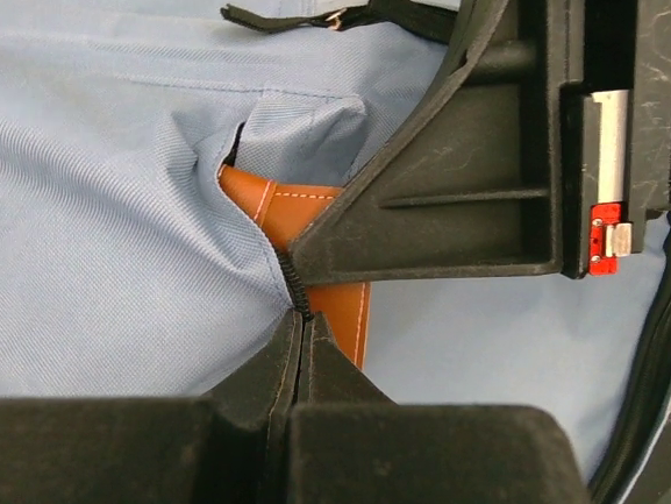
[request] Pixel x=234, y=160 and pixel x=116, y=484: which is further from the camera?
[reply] pixel x=234, y=160
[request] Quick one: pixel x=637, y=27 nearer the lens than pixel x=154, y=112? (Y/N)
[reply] Y
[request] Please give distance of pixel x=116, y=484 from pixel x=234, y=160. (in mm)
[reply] 159 mm
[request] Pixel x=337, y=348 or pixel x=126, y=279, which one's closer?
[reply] pixel x=337, y=348
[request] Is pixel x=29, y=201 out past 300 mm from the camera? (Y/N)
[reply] N
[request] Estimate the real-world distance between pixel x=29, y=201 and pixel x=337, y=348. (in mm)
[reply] 161 mm
